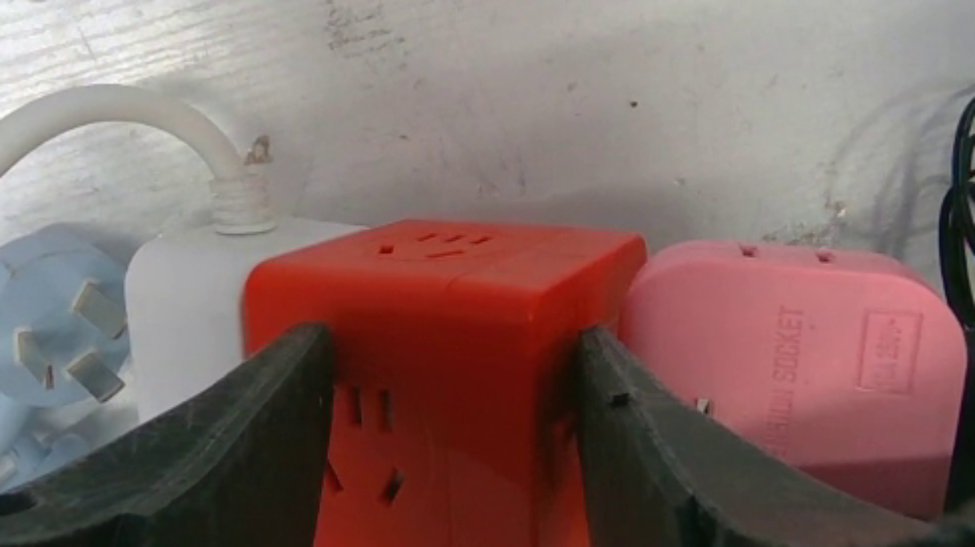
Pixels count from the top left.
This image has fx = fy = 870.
Prompt: If this image were shown on a transparent display and viewed from its back, is the red cube socket to the right or left of the pink plug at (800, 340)?
Response: right

Prompt: If the red cube socket is towed to the right on screen, is it being pulled toward the pink plug?
Response: yes

